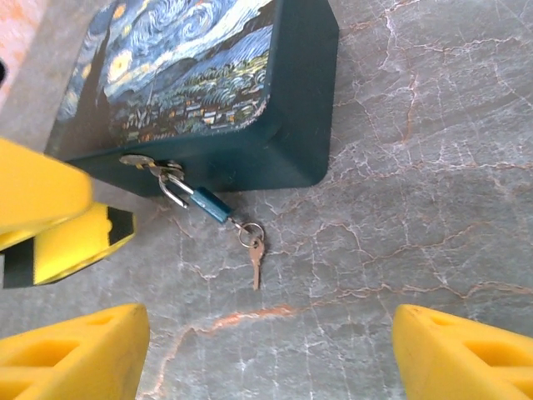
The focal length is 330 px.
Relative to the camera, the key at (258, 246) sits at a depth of 19.6 cm.
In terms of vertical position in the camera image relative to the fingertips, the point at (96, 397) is further down.
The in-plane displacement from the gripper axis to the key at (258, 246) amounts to 0.7 cm left and 4.0 cm down.
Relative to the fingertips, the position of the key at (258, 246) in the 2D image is higher.
